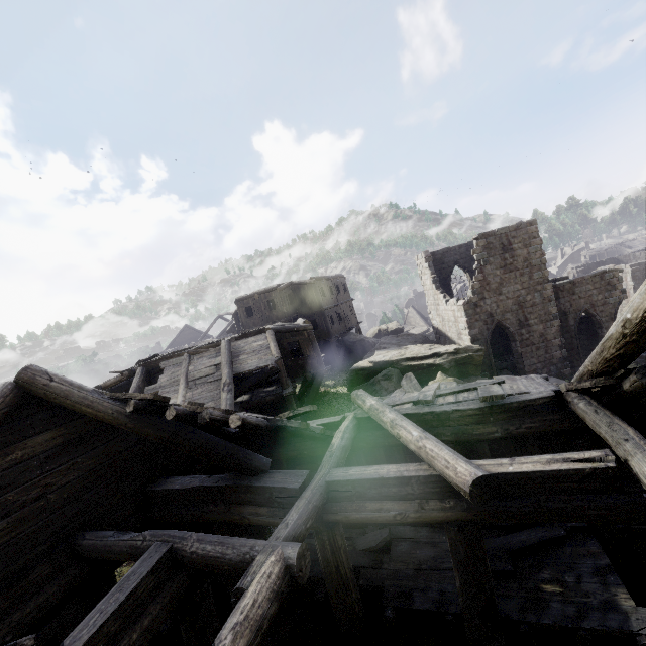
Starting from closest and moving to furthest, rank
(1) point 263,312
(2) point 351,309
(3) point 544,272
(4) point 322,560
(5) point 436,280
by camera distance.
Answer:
(4) point 322,560
(3) point 544,272
(5) point 436,280
(1) point 263,312
(2) point 351,309

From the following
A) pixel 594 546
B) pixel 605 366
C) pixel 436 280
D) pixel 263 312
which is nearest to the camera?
pixel 605 366

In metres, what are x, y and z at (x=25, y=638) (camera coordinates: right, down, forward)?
(-3.70, 3.92, 4.02)

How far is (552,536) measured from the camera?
6.53 metres

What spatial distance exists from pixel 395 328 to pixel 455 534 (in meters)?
33.9

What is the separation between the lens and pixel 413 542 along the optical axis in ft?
25.1

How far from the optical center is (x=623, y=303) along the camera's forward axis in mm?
30406

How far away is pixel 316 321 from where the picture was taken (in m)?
28.8

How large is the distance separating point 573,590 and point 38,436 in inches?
391

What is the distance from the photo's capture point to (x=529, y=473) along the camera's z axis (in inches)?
177

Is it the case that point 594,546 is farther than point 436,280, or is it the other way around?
point 436,280

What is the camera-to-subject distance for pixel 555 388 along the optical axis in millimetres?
6785

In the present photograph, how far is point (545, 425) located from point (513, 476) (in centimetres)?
262

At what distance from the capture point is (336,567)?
5820mm

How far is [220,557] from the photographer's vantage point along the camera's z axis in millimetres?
4492

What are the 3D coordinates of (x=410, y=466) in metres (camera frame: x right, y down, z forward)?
(1.46, 2.41, 5.41)

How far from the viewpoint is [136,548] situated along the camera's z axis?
16.9ft

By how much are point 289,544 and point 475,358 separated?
1775 centimetres

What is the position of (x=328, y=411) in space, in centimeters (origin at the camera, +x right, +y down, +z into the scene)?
(31, 490, 1791)

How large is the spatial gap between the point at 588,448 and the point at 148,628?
26.2ft

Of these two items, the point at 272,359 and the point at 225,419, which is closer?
the point at 225,419

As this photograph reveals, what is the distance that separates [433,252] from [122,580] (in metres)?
26.2

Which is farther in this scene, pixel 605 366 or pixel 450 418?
pixel 450 418
